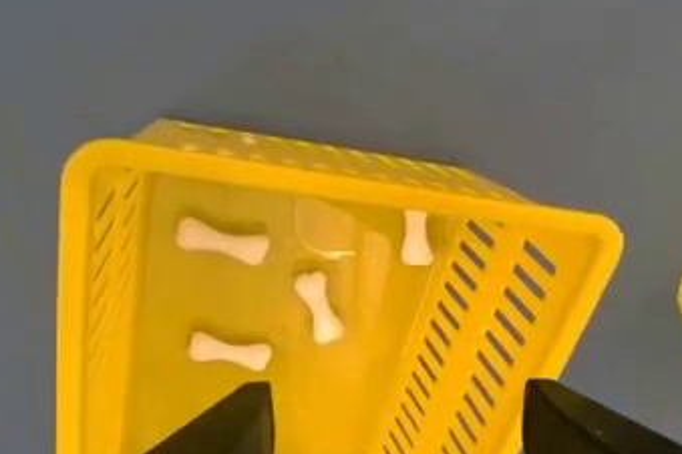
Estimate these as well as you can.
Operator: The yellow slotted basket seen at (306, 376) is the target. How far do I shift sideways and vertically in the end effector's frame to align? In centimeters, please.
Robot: Left by 2 cm, down by 4 cm.
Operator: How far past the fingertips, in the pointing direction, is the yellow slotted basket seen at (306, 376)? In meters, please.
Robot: 0.10 m.
